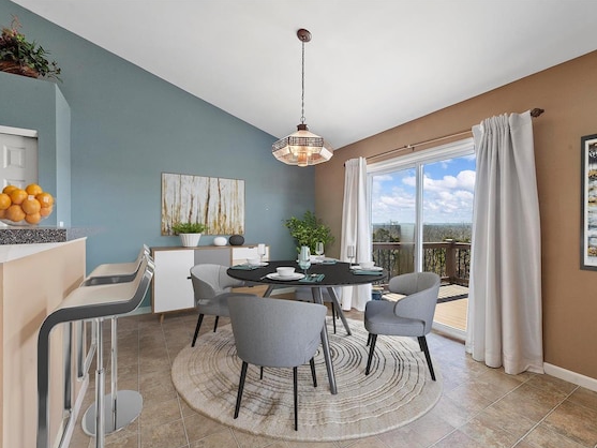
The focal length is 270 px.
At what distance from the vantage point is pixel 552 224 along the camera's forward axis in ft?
7.16

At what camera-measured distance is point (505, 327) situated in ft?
7.40

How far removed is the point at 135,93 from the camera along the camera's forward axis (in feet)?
12.3

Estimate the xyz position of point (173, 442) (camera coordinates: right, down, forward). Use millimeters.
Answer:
(-691, 1209, 1540)

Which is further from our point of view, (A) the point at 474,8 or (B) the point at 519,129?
(B) the point at 519,129

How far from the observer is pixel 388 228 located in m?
3.90

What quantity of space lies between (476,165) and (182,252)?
3505 mm

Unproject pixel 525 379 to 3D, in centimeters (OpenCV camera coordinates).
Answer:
(181, 124, 212)

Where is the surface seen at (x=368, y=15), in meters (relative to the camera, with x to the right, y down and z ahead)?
(0.54, -1.61, 2.11)

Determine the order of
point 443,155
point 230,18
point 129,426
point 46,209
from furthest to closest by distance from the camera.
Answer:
point 443,155 > point 230,18 > point 129,426 > point 46,209

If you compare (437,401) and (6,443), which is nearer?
(6,443)

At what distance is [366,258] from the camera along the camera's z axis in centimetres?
396

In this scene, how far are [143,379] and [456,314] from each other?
3373mm

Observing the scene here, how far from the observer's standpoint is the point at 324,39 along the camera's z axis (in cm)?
244

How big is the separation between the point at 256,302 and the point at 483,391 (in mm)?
1808

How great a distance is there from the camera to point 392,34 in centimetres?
223

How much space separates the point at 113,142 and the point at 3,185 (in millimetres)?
1238

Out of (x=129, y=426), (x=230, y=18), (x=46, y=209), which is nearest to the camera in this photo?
(x=46, y=209)

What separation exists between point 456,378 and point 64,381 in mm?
2691

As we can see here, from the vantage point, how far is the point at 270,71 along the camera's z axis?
122 inches

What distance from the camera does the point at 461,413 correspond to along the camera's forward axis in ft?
5.66

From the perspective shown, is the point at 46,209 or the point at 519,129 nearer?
the point at 46,209

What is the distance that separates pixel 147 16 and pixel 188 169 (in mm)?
1829
